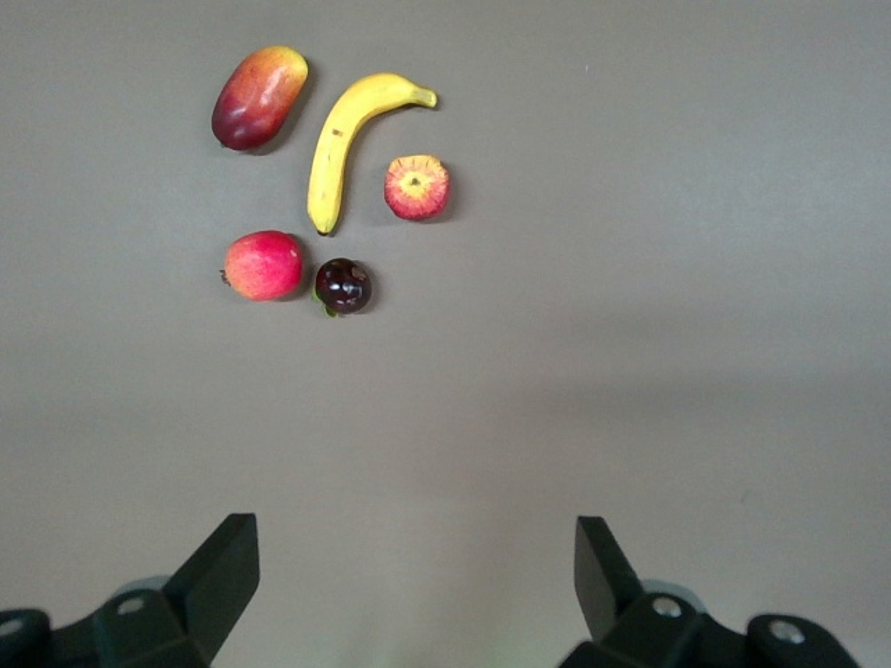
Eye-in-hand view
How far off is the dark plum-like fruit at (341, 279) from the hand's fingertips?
around 43.5 cm

